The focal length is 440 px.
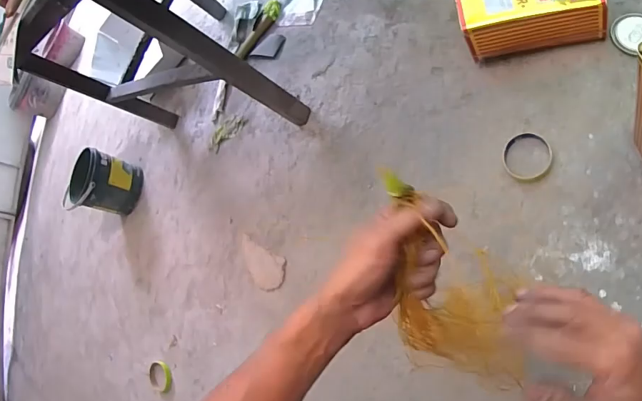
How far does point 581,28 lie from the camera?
2.040ft

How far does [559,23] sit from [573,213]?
332 millimetres

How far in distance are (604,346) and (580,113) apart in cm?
55.1

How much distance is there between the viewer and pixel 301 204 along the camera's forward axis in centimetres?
91.8

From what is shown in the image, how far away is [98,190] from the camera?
1230mm

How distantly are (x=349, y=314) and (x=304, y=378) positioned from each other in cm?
7.0

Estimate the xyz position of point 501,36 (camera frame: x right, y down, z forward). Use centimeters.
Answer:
(28.9, -29.4, 67.4)

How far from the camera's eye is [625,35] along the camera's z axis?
2.015ft

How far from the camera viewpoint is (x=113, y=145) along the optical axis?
1573mm

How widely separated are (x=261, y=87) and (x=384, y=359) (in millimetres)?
548

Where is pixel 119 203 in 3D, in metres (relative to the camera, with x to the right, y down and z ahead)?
(-0.650, -0.012, 1.293)

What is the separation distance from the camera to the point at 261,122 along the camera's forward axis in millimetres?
1058

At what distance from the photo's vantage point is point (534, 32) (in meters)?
0.654

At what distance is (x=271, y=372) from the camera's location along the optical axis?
1.105 feet

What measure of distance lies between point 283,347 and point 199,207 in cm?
83.8

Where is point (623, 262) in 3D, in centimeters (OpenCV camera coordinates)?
(44.0, 8.3, 52.9)

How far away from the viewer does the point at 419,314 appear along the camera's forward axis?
0.357 m
